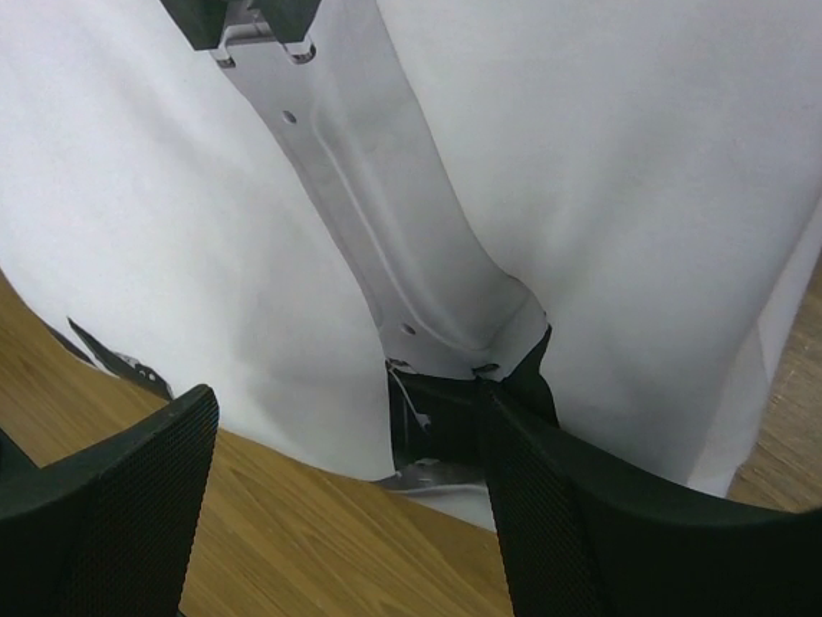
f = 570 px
Q: Measure the sideways offset of the white cloth at (625,124) from the jaws. No need to be exact.
A: Just about 2 inches to the right.
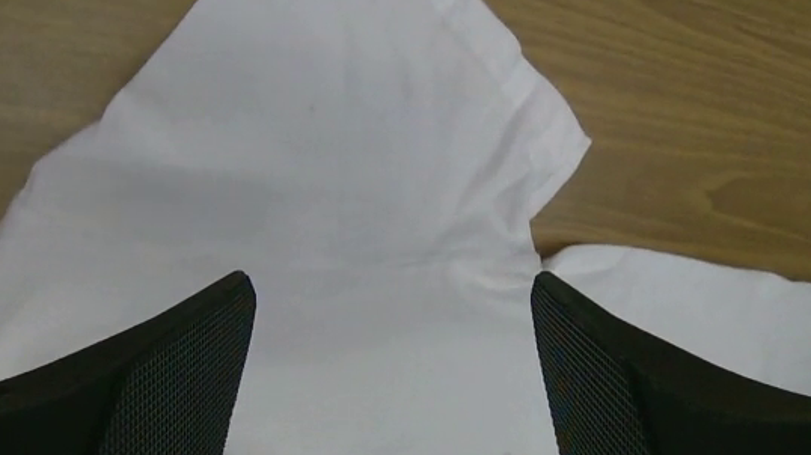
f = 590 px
Q: Measure the sideways offset of the white cloth at (341,134) from the jaws. No need to be exact.
A: Just about 1 inch to the left.
